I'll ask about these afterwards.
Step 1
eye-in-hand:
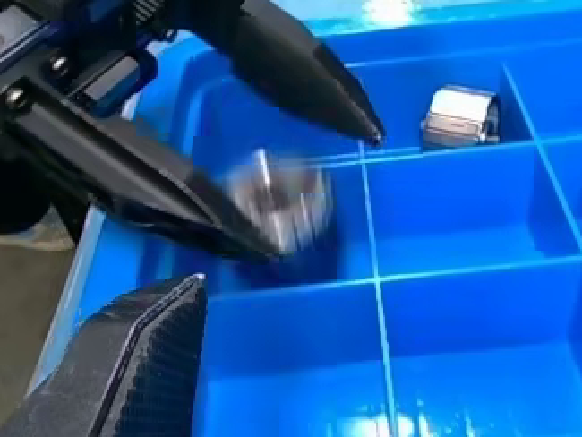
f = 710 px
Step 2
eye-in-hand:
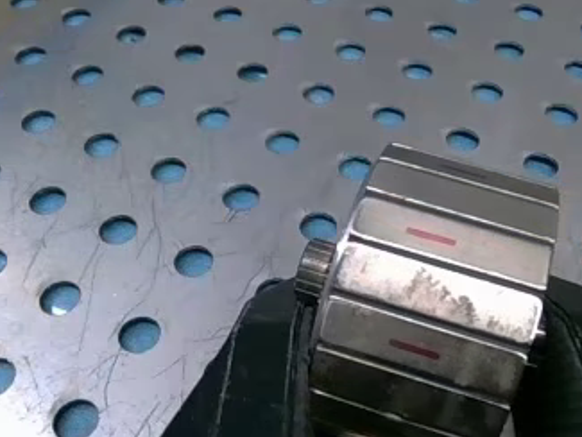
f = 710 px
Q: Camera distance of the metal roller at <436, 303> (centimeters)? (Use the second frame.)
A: The depth is 7.9cm.
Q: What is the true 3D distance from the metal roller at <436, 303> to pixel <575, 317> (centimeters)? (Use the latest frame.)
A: I'd say 1.7cm.
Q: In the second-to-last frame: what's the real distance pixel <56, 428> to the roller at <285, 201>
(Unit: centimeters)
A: Roughly 12.7cm.
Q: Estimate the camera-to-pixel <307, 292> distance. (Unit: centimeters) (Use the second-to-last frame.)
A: Close to 18.0cm.
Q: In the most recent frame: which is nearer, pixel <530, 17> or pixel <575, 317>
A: The nearer one is pixel <575, 317>.
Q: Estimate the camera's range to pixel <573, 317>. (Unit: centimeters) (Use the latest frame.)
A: That's 8.1cm.
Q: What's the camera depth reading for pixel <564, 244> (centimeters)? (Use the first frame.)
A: Approximately 19.4cm.
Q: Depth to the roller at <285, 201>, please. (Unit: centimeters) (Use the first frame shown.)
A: 18.9cm from the camera.
